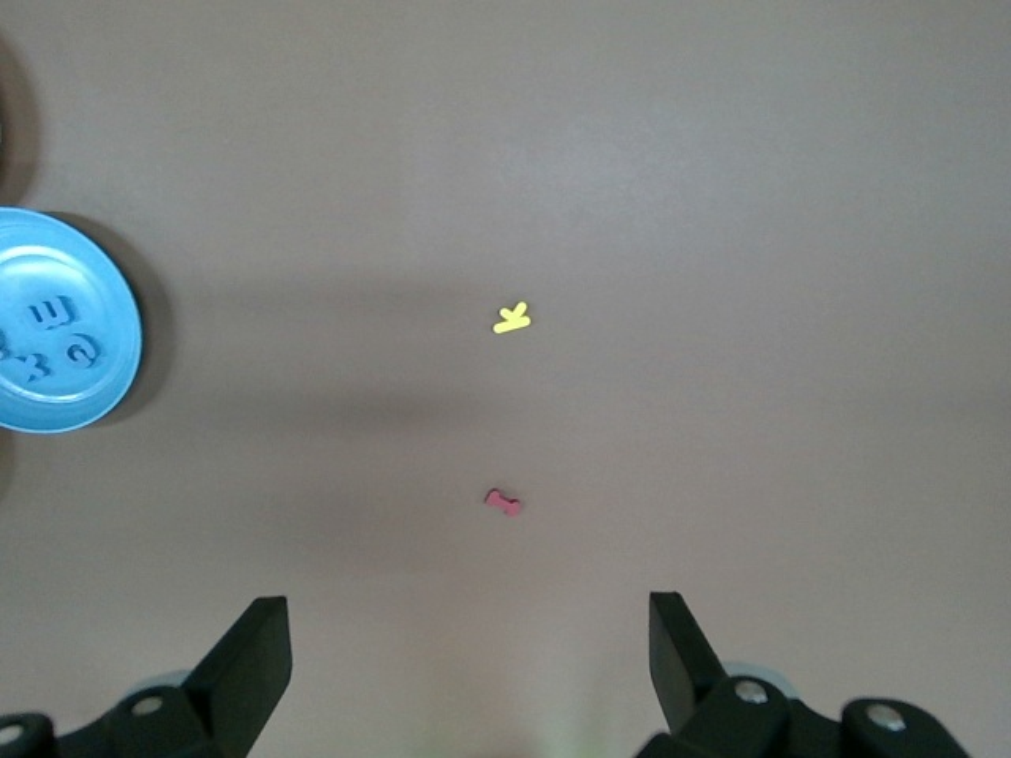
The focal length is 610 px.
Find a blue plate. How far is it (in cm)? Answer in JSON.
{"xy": [68, 308], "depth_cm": 54.5}
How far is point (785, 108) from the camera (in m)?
0.517
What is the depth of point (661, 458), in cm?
59.6
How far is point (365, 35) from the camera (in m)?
0.499
